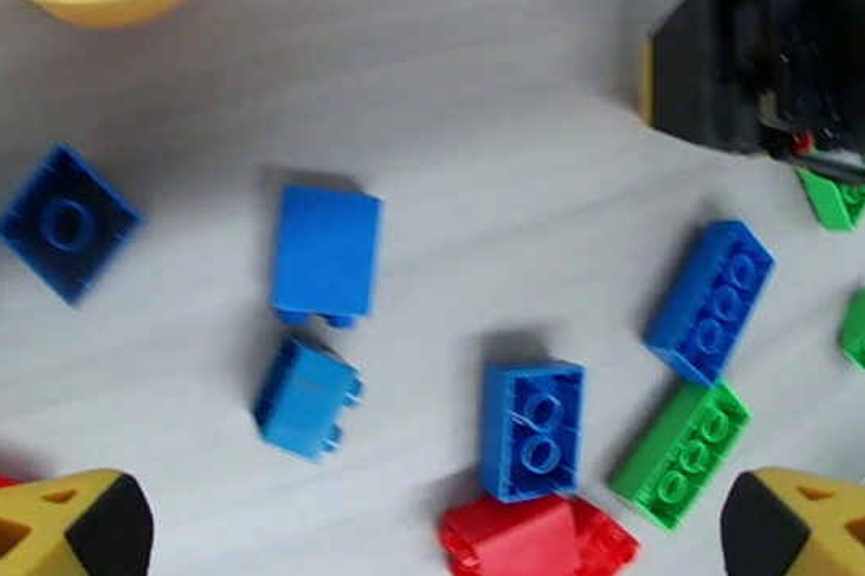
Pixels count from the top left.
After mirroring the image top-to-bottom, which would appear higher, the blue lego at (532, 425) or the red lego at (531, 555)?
the red lego
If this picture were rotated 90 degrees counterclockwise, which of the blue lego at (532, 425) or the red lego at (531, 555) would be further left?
the blue lego
